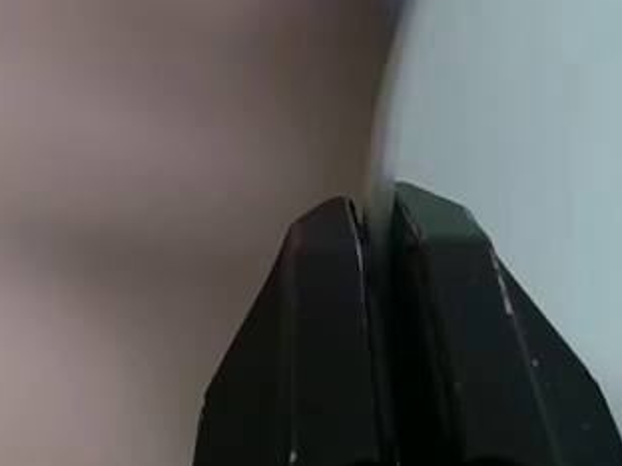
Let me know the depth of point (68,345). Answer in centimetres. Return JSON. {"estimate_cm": 14.7}
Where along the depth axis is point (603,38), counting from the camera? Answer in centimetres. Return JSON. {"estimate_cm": 12.7}
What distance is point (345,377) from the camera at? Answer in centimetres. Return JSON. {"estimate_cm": 6.6}
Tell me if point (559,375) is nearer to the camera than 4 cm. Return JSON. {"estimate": false}
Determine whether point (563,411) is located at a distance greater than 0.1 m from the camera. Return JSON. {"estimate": false}
